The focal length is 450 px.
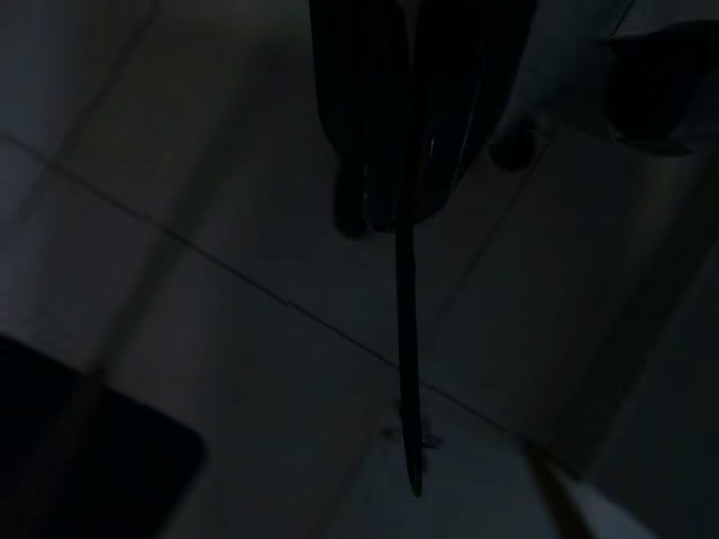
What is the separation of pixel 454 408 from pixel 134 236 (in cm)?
56.9

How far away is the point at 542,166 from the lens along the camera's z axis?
0.73 meters

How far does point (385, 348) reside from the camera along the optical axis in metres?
0.71

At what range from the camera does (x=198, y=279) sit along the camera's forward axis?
67.0 cm

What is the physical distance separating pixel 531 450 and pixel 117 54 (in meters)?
0.91

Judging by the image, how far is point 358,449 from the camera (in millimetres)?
710

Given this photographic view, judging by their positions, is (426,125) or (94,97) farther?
(94,97)

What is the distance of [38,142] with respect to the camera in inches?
25.29

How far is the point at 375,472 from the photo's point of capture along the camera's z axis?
2.347 feet

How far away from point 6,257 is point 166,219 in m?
0.23

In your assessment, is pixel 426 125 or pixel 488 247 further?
pixel 488 247

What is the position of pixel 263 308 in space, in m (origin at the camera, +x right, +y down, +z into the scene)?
(-0.148, 0.048, 0.682)

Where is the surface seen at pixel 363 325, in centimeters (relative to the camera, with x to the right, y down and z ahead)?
(0.5, 7.5, 69.9)

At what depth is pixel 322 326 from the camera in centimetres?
69.2

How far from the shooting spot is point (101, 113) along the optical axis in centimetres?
65.0

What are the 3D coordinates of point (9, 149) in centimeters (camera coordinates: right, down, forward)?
(-51.0, -18.5, 63.9)

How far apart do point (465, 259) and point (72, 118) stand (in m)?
0.63

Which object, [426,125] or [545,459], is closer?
[426,125]

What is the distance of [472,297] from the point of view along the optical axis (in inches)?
28.46

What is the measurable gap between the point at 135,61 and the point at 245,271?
1.152 feet
